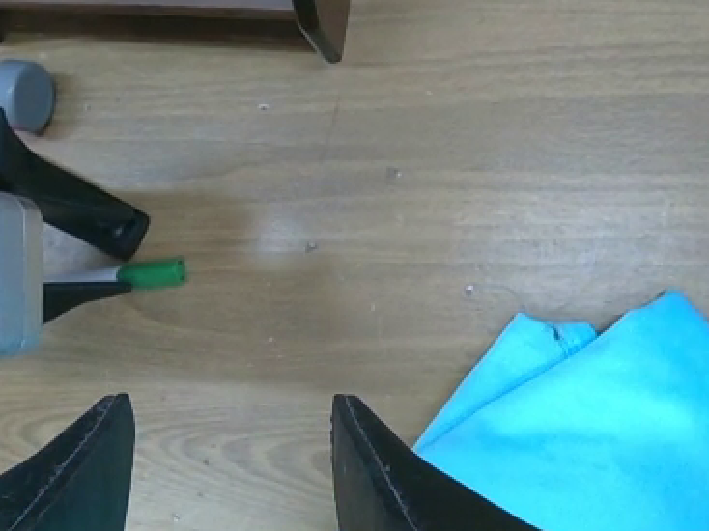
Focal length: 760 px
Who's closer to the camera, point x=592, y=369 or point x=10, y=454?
point x=592, y=369
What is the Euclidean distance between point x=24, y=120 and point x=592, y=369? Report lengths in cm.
27.2
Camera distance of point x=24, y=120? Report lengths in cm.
34.7
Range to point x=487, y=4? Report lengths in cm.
33.4
